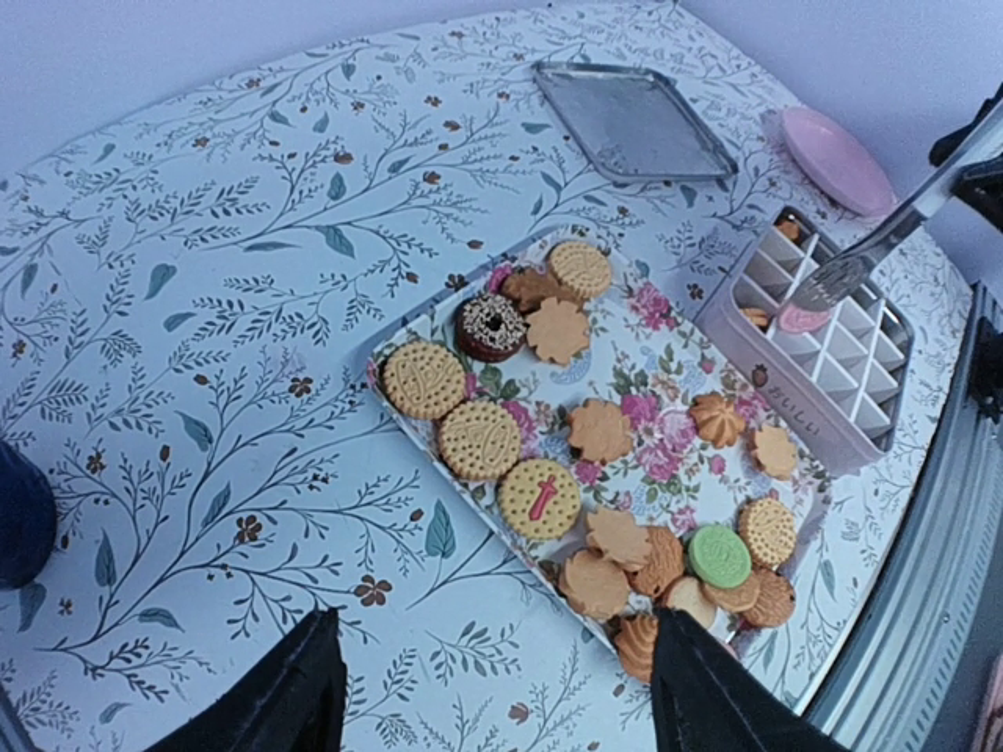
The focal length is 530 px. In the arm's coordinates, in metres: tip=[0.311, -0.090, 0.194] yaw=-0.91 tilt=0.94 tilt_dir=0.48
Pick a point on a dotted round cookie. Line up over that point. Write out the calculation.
Dotted round cookie: at (423, 375)
Where the gripper would land: (416, 627)
Gap right in the image ≈ -0.003 m
Gap up in the image ≈ 0.143 m
Image right, in the arm's axes = (cos(yaw), sin(yaw)) = (cos(-0.91), sin(-0.91)) = (0.614, -0.790)
Image up, in the arm's axes = (-sin(yaw), cos(yaw)) = (0.790, 0.614)
Move = gap right × image right + gap up × image up = -0.003 × (0.614, -0.790) + 0.143 × (0.790, 0.614) = (0.111, 0.090) m
Goal = tip + move = (0.311, -0.090) + (0.111, 0.090) = (0.422, 0.000) m
Distance to move = √(0.111² + 0.090²) = 0.143 m
Lined up before moving (within 0.02 m)? 0.143 ≥ 0.02, so no
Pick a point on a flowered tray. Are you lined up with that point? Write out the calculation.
Flowered tray: at (649, 361)
Where the gripper would land: (416, 627)
Gap right in the image ≈ 0.154 m
Gap up in the image ≈ 0.177 m
Image right, in the arm's axes = (cos(yaw), sin(yaw)) = (cos(-0.91), sin(-0.91)) = (0.614, -0.790)
Image up, in the arm's axes = (-sin(yaw), cos(yaw)) = (0.790, 0.614)
Move = gap right × image right + gap up × image up = 0.154 × (0.614, -0.790) + 0.177 × (0.790, 0.614) = (0.234, -0.013) m
Goal = tip + move = (0.311, -0.090) + (0.234, -0.013) = (0.545, -0.103) m
Distance to move = √(0.234² + (-0.013)²) = 0.234 m
Lined up (within 0.02 m)? 0.234 ≥ 0.02, so no
